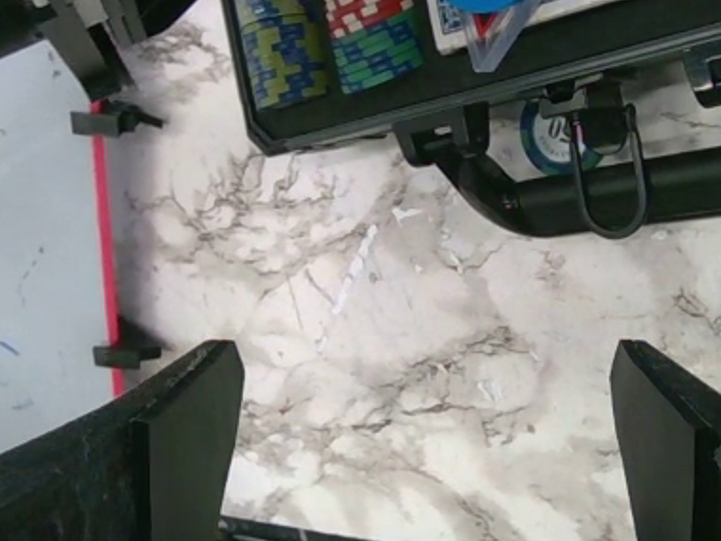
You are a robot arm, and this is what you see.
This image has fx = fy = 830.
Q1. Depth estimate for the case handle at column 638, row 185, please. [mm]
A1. The case handle at column 638, row 185 is at a depth of 281mm.

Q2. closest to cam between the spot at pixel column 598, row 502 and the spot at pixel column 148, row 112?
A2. Between the spot at pixel column 598, row 502 and the spot at pixel column 148, row 112, the lens is nearest to the spot at pixel column 598, row 502.

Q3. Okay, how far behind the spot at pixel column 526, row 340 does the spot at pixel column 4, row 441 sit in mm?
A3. Along the optical axis, the spot at pixel column 4, row 441 is offset behind the spot at pixel column 526, row 340 by 214mm.

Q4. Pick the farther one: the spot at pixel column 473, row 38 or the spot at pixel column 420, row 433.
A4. As for the spot at pixel column 473, row 38 and the spot at pixel column 420, row 433, the farther away is the spot at pixel column 420, row 433.

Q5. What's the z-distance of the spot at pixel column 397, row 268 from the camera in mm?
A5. The z-distance from the camera to the spot at pixel column 397, row 268 is 408mm.

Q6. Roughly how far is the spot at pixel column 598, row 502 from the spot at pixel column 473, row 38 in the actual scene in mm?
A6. The spot at pixel column 473, row 38 lies at a distance from the spot at pixel column 598, row 502 of about 207mm.

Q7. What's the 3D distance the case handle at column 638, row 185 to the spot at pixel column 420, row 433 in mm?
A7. The direct distance between the case handle at column 638, row 185 and the spot at pixel column 420, row 433 works out to 190mm.

